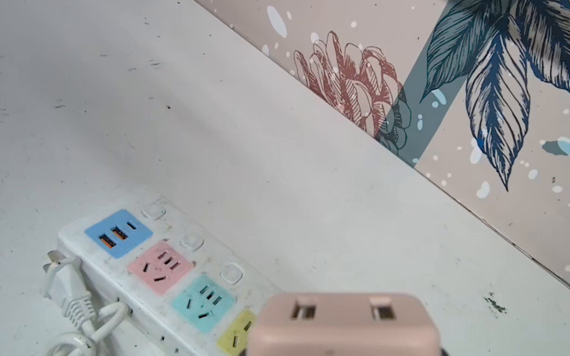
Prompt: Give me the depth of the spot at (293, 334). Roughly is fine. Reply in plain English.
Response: The spot at (293, 334) lies at roughly 3 inches from the camera.

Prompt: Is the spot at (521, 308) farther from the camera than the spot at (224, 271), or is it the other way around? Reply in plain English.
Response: Comparing the spot at (224, 271) and the spot at (521, 308), the more distant object is the spot at (521, 308).

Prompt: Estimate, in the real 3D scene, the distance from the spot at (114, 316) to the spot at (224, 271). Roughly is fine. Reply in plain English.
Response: A string stretched from the spot at (114, 316) to the spot at (224, 271) would measure 3 inches.

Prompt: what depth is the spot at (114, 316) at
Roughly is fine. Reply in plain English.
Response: The spot at (114, 316) lies at roughly 11 inches from the camera.

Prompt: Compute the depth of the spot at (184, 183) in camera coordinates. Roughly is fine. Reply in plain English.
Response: The camera's distance to the spot at (184, 183) comes out to 16 inches.

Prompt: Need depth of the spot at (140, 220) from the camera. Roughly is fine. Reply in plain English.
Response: The camera's distance to the spot at (140, 220) comes out to 13 inches.

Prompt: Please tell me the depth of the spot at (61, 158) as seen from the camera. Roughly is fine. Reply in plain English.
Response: Measured from the camera, the spot at (61, 158) is 15 inches away.

